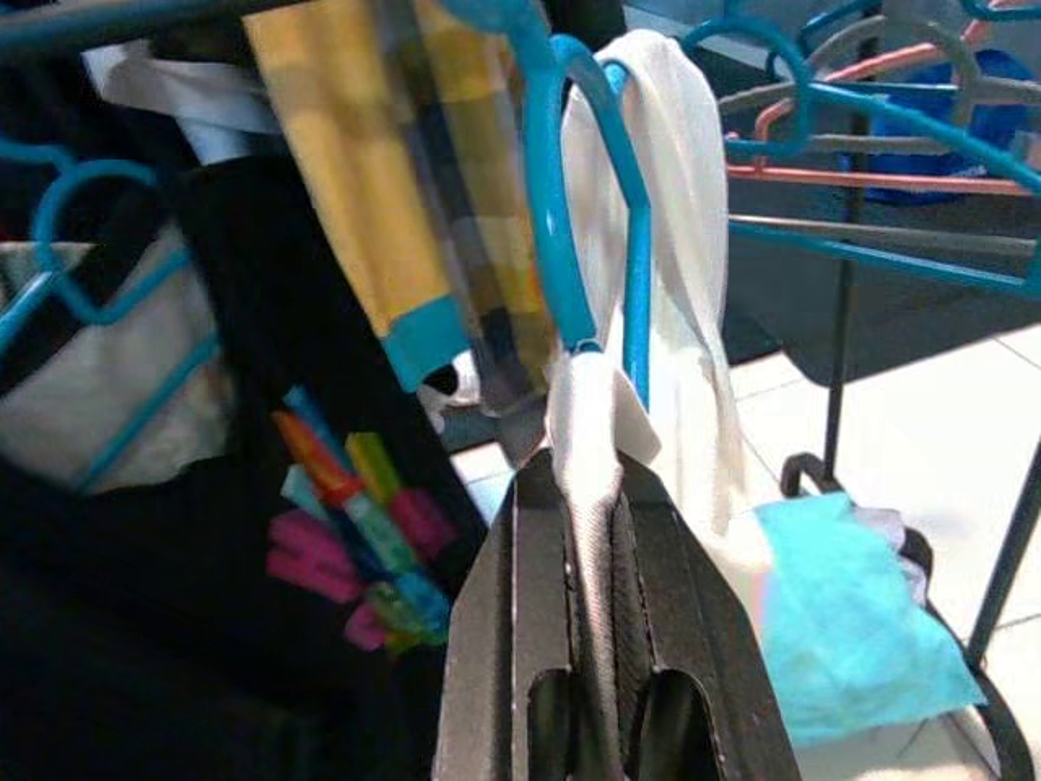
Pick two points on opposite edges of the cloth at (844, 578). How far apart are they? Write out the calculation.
True size ≈ 30.9 cm
Edges: (820, 496), (887, 722)
Size in the image = √((887 - 820)² + (722 - 496)²) = 236 px
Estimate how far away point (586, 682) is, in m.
0.073
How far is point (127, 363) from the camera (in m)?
0.352
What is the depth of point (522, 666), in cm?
6.6
